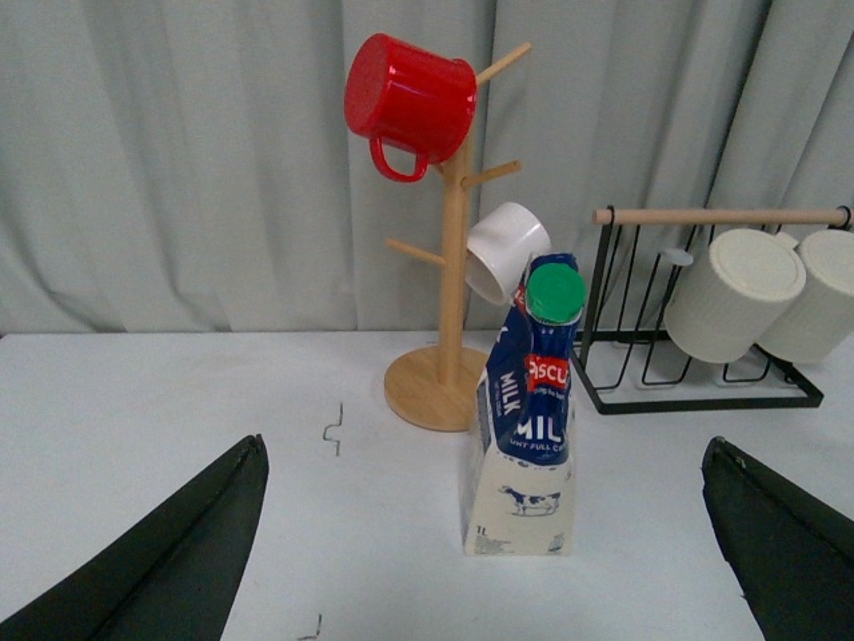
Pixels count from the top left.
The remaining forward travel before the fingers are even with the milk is 150 millimetres.
